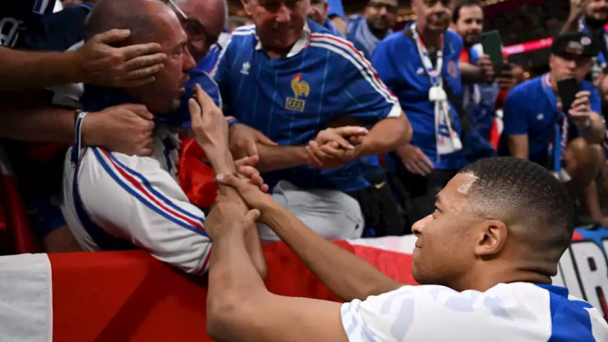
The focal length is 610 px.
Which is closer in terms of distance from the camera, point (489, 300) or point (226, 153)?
point (489, 300)

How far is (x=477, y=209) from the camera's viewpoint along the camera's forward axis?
1.27 meters

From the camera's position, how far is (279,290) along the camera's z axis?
181 cm

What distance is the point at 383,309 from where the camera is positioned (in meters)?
1.11

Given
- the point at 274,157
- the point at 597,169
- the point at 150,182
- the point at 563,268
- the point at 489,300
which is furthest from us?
the point at 597,169

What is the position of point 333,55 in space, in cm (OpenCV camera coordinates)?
(12, -45, 236)

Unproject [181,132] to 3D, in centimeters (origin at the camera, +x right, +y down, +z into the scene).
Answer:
(-38, -12, 191)

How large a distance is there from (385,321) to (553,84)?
345cm

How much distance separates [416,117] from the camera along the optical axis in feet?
11.0

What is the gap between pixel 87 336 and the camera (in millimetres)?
1419

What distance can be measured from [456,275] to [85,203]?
0.94 m

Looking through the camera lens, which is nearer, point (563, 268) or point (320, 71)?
point (320, 71)

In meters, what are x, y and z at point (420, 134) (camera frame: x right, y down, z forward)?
(0.64, -0.20, 3.33)

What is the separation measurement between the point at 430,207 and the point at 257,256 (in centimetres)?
159

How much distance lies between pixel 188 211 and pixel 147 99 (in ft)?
1.19

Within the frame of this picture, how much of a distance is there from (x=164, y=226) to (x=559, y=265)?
2264 mm

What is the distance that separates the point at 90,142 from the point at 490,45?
3.32 m

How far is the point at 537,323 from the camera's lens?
110cm

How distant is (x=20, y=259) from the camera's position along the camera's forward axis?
1.38m

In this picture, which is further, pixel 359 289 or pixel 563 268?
pixel 563 268

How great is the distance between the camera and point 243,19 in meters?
4.44

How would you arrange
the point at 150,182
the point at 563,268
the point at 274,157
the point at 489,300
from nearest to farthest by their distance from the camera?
the point at 489,300 → the point at 150,182 → the point at 274,157 → the point at 563,268

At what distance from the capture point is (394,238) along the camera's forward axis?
244cm
